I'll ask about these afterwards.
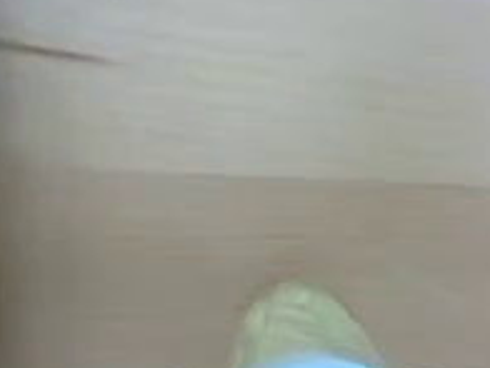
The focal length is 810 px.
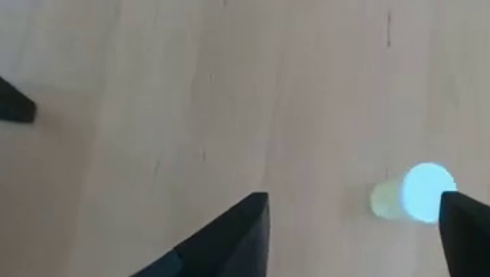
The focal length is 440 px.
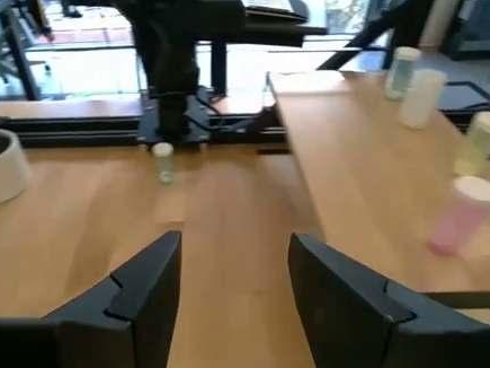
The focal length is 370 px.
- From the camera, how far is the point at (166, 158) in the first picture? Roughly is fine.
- It's about 0.16 meters away.
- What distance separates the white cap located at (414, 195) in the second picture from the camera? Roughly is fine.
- That's 0.19 meters.
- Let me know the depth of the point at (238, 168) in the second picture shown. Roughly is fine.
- Approximately 0.25 meters.
